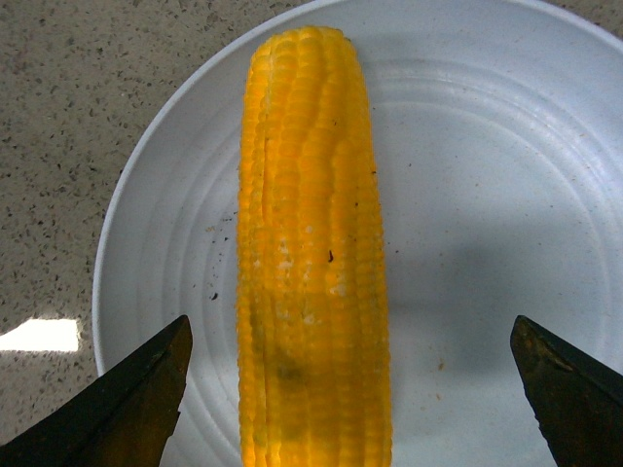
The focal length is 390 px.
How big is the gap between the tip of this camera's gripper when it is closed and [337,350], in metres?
0.010

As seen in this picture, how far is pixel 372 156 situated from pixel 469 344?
0.084 m

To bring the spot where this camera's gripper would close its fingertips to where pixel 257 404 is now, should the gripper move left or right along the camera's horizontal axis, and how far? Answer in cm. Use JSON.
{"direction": "left", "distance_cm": 2.3}

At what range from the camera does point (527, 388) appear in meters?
0.094

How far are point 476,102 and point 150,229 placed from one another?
129mm

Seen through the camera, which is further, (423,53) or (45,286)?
(45,286)

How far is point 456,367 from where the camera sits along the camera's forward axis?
14.9cm

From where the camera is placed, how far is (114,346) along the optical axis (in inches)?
5.33

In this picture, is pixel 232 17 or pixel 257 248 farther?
pixel 232 17

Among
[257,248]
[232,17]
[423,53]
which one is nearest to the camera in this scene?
[257,248]

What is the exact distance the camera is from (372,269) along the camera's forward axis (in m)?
0.113

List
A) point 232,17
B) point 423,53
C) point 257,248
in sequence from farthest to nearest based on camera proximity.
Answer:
1. point 232,17
2. point 423,53
3. point 257,248

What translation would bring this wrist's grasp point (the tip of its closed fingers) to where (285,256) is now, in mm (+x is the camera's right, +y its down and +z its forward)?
(-15, -18, 5)

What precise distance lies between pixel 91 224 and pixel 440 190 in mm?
145

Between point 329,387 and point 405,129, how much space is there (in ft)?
0.320

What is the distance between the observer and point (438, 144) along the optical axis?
0.147 m

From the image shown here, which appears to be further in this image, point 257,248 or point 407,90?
point 407,90

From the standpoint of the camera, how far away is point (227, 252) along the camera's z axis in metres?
0.153

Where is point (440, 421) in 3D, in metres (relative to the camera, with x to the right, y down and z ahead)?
(0.050, 0.071, 0.150)

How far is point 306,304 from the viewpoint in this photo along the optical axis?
10.5cm

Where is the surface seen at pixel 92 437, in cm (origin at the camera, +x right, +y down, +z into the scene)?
(-3.5, 3.2, 6.2)

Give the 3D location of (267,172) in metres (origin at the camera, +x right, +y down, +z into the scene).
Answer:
(-0.013, -0.018, 0.109)

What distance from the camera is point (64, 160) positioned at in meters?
0.165

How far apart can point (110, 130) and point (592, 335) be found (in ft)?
0.685

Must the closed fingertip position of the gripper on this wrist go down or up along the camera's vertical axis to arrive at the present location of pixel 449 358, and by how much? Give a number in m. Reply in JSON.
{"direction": "down", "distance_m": 0.024}

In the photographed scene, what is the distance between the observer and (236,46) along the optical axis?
12.5cm

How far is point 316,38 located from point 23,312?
0.545 ft
